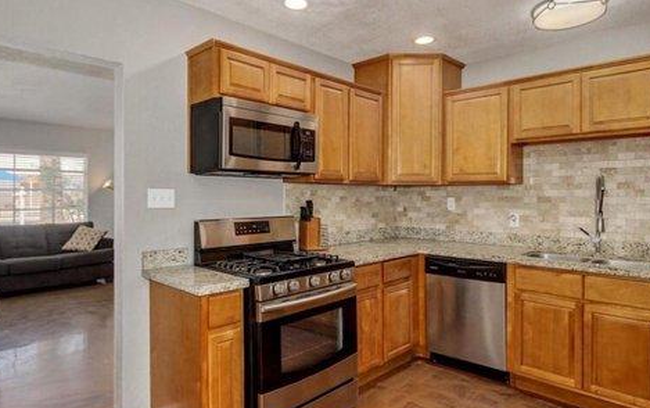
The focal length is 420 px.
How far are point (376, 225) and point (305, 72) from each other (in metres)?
1.72

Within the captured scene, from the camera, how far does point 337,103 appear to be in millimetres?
3218

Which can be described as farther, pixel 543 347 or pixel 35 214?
pixel 35 214

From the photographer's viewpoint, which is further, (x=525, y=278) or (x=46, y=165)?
(x=46, y=165)

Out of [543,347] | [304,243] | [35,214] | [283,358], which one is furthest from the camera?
[35,214]

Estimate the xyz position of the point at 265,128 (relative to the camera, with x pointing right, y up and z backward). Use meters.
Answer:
(-0.37, 0.47, -2.64)

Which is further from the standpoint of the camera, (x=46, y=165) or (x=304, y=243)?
(x=46, y=165)

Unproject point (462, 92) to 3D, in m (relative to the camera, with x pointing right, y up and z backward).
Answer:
(1.14, 0.93, -3.49)

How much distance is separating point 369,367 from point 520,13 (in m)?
2.61

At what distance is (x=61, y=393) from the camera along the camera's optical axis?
2898mm

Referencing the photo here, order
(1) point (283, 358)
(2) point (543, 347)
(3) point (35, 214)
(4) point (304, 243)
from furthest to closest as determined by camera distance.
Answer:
(3) point (35, 214) > (4) point (304, 243) > (2) point (543, 347) > (1) point (283, 358)

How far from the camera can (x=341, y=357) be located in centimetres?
257

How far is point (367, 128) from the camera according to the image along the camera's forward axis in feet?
11.4

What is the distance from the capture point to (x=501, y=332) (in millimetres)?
2946

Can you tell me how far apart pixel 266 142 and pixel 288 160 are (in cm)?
20

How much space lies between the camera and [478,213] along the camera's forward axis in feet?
12.2

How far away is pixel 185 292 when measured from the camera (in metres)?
2.10

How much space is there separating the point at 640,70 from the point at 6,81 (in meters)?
5.89

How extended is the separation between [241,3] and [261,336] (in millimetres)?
2020

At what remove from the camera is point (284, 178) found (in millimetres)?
3135

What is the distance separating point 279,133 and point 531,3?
5.86ft

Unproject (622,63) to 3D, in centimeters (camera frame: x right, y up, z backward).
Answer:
(195, 92, -274)

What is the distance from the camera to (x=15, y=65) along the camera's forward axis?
4.14 m
